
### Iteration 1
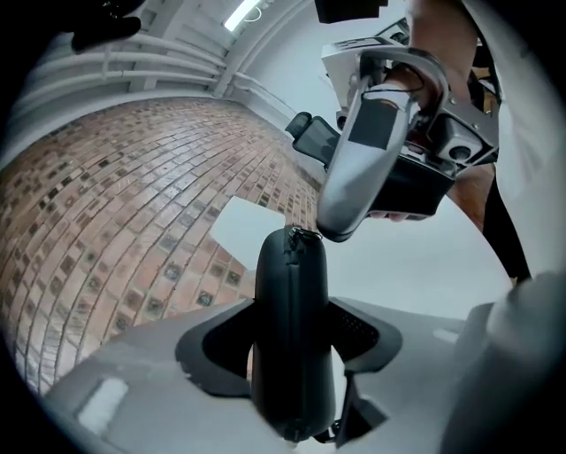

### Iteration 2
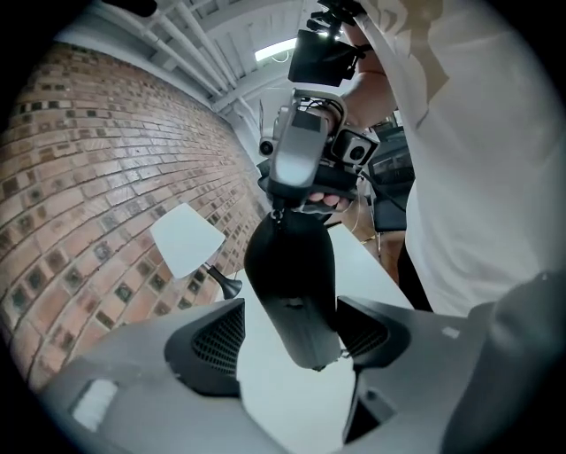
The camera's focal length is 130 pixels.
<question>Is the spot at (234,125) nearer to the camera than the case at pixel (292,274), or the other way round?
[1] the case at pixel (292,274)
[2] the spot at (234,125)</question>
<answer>1</answer>
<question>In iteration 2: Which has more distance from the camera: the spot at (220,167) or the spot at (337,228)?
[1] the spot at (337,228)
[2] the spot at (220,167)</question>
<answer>2</answer>
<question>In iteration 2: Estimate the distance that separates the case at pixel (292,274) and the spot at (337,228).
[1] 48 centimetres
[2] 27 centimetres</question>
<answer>1</answer>
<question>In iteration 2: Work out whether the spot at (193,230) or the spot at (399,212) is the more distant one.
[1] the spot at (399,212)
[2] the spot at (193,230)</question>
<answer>1</answer>
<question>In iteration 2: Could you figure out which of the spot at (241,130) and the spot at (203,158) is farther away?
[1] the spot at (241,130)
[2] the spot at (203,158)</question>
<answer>1</answer>
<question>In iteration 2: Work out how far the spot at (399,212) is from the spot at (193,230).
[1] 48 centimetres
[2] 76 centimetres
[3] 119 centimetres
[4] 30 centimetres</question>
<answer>3</answer>
